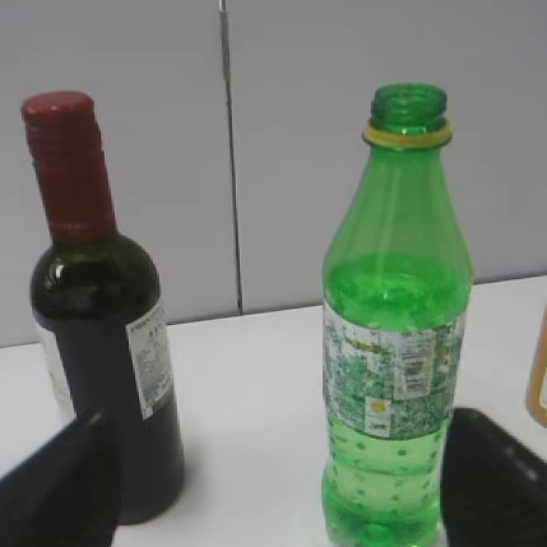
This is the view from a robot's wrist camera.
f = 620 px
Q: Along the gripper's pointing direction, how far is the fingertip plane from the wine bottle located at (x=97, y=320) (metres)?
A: about 0.146 metres
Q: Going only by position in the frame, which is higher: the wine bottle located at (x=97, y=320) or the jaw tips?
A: the wine bottle located at (x=97, y=320)
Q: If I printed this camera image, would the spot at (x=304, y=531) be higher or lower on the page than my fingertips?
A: lower
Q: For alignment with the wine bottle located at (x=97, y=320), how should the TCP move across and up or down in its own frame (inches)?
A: left 3.0 inches, then down 1.4 inches
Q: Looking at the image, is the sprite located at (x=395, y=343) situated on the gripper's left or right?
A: right
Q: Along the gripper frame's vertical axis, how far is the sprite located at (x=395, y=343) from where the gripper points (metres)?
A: down 0.030 metres
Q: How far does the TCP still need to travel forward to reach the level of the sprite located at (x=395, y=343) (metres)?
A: about 0.113 metres
